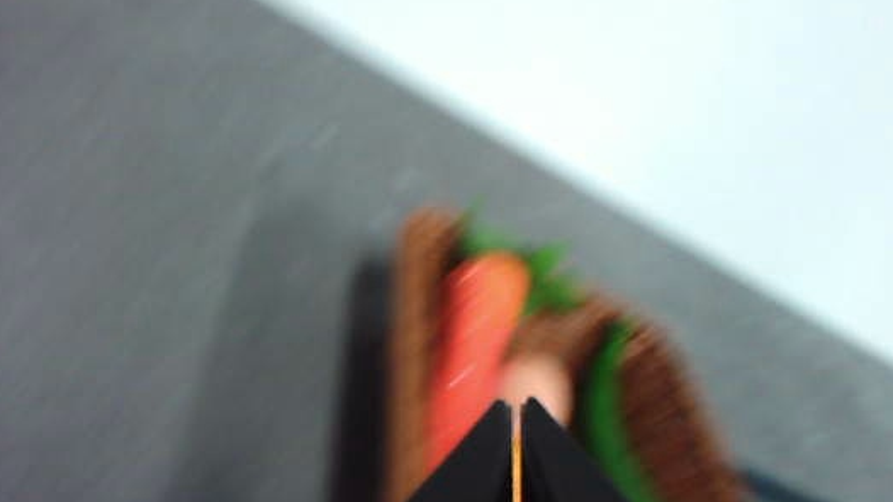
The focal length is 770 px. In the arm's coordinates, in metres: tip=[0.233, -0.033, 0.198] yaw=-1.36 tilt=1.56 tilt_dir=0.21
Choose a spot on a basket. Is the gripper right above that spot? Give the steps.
Basket: pixel (676, 438)
Spot straight below the gripper: below the picture
Gap right in the picture ~ 0.172 m
Gap up in the picture ~ 0.253 m
Picture right, in the arm's axes = (cos(yaw), sin(yaw)) = (cos(-1.36), sin(-1.36)) = (0.209, -0.978)
Picture up, in the arm's axes = (-sin(yaw), cos(yaw)) = (0.978, 0.209)
Move = gap right * picture right + gap up * picture up = 0.172 * (0.209, -0.978) + 0.253 * (0.978, 0.209) = (0.283, -0.115) m
Goal = tip + move = (0.233, -0.033) + (0.283, -0.115) = (0.516, -0.148) m
Distance to move = sqrt(0.283**2 + (-0.115)**2) = 0.305 m
Lined up (within 0.02 m)? 0.305 >= 0.02, so no
